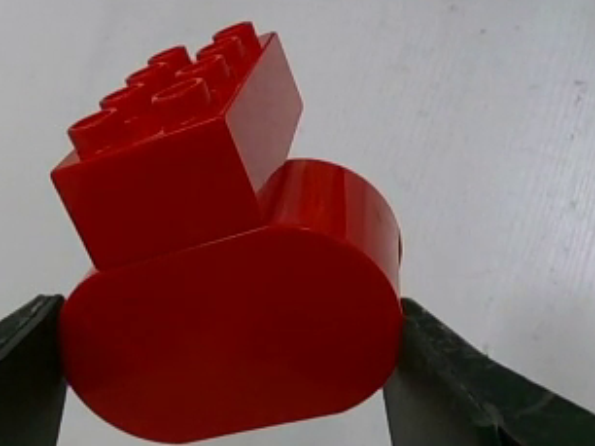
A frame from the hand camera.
The Euclidean distance from the table @ [578, 143] to the surface at [436, 0] measures 9.9 cm.
Looking at the rounded red brick @ [232, 337] and the table @ [578, 143], the camera sits closer to the rounded red brick.
For the surface at [440, 431] versus the surface at [86, 322], the deeper object is the surface at [86, 322].
The surface at [234, 47] sits 15.3 cm from the camera.
